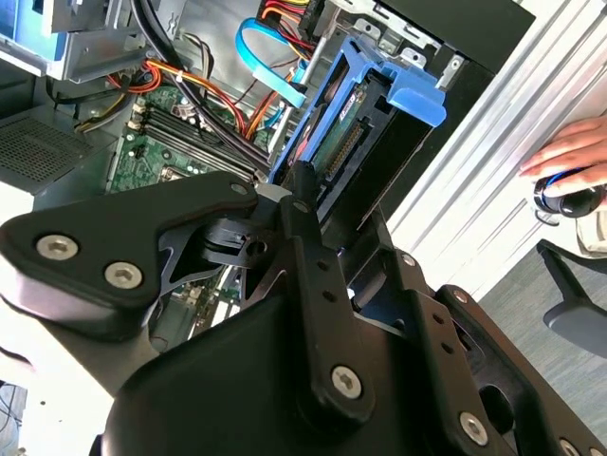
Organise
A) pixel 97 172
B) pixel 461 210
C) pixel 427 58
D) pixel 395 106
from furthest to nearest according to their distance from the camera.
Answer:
pixel 461 210 > pixel 97 172 > pixel 427 58 > pixel 395 106

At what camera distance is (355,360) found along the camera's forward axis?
0.070 metres

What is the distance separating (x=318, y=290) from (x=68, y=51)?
0.865ft

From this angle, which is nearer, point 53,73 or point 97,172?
point 53,73

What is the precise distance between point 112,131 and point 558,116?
50.1 cm

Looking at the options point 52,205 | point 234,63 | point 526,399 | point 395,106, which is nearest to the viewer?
point 526,399

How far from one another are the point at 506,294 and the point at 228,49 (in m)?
1.581

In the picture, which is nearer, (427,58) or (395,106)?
(395,106)

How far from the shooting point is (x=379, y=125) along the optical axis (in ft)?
0.409

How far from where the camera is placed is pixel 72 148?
37.8cm

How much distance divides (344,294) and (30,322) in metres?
0.061

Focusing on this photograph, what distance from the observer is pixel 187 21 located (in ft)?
1.231

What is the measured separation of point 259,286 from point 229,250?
16 mm

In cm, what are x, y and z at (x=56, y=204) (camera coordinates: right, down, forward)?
(-23.4, -2.0, 35.3)

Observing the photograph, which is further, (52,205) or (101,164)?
(101,164)

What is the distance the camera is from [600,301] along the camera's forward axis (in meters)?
1.532

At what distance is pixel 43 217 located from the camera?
7.1 centimetres

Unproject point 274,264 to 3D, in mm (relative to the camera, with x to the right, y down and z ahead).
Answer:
(-8, 10, 102)

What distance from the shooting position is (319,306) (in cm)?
7.8

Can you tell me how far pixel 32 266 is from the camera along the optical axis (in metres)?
0.062

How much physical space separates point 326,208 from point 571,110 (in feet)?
1.333

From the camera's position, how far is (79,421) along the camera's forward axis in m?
0.065

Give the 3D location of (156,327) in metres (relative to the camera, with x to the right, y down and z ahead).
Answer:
(-0.169, 0.117, 0.431)
